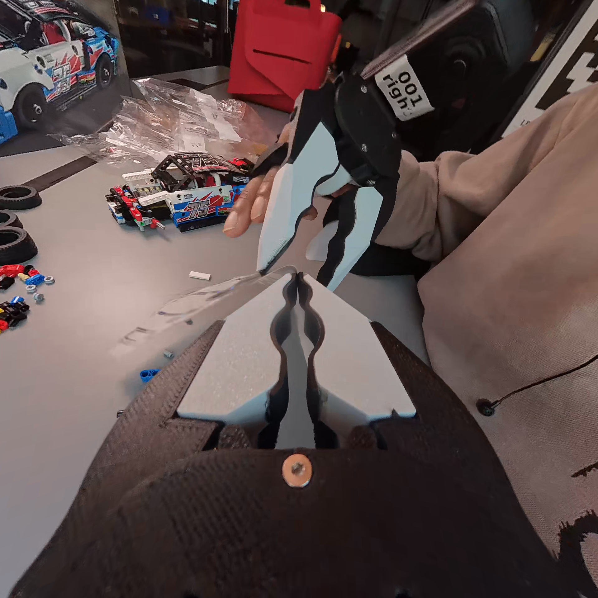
1. Length of the straight line joining the part-built lego race car located at (181, 194) and the grey table located at (81, 372)? No need to be exact.
25 centimeters
2. I'm trying to figure out how much farther back the part-built lego race car located at (181, 194) is than the grey table located at (81, 372). Any idea? No need to be exact.
14 centimeters
3. Who's farther from the camera here, the spot at pixel (406, 7) or the red bag located at (281, 48)?
the spot at pixel (406, 7)
4. I'd like to know which is nearer the camera: the spot at pixel (350, 550) or the sheet located at (207, 294).
the spot at pixel (350, 550)
